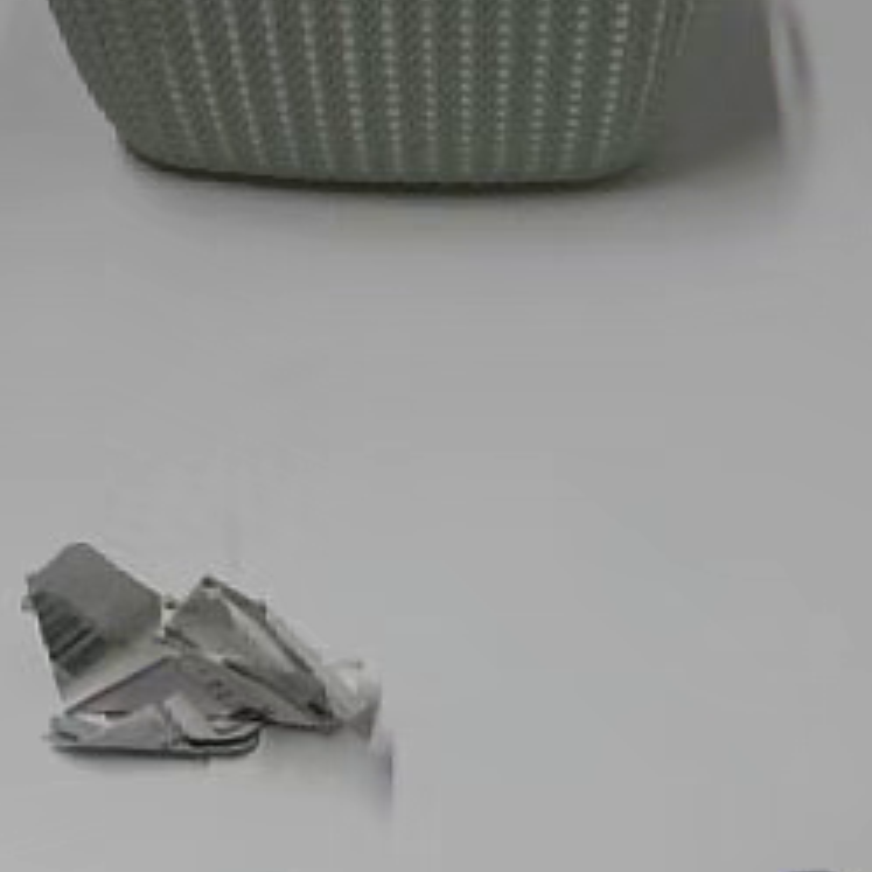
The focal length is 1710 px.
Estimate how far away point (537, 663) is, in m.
0.415
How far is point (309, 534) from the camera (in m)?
0.438
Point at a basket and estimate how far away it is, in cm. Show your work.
Pixel: (400, 36)
Opposite edges: (64, 36), (684, 36)
Size in the image = 684 - 64 = 620 px
Actual size ~ 17.3 cm
Distance from the camera = focal length * actual size / size in the image = 1710 * 17.3 / 620 = 47.7 cm
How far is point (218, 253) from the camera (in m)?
0.501
